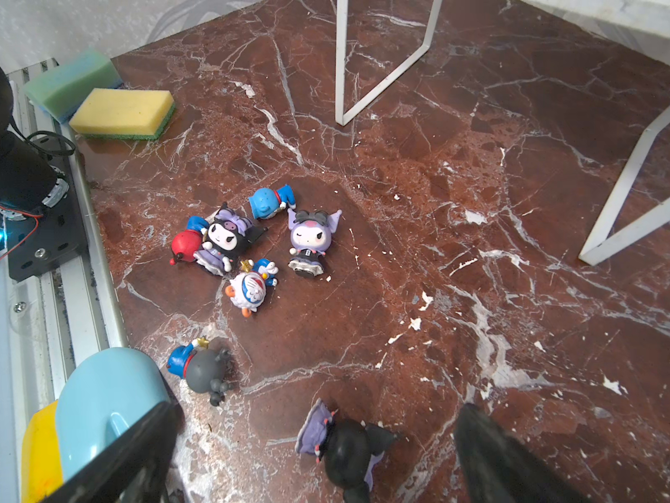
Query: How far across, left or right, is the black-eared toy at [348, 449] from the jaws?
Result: Lining my fingers up with the black-eared toy at [348, 449] takes a sideways move of 0.025 m to the right.
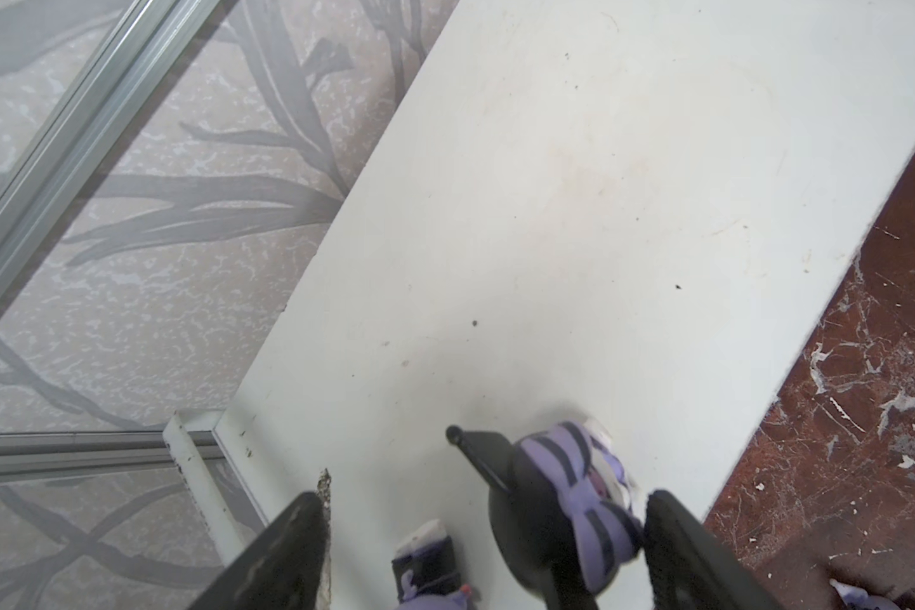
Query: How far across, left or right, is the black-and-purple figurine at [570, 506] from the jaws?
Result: Lining my fingers up with the black-and-purple figurine at [570, 506] takes a sideways move of 0.019 m to the right.
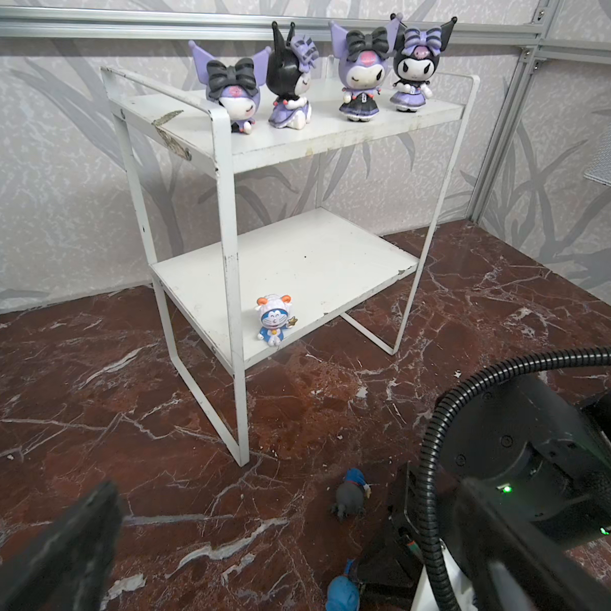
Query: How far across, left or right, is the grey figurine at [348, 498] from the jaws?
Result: Lining my fingers up with the grey figurine at [348, 498] takes a sideways move of 0.067 m to the right.
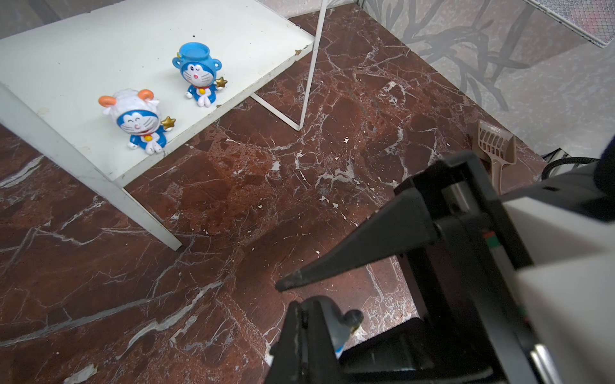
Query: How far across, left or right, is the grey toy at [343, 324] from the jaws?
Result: Lining my fingers up with the grey toy at [343, 324] takes a sideways move of 0.019 m to the right.
